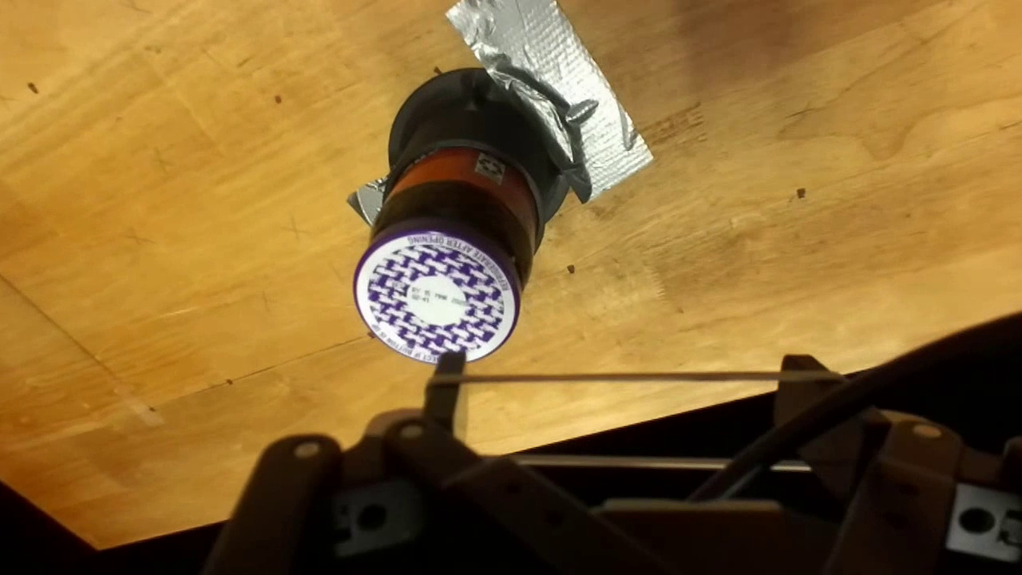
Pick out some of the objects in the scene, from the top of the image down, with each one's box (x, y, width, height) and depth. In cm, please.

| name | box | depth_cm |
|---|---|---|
| silver duct tape | [446, 0, 206, 202] | 29.7 |
| silver duct tape | [347, 176, 40, 50] | 35.6 |

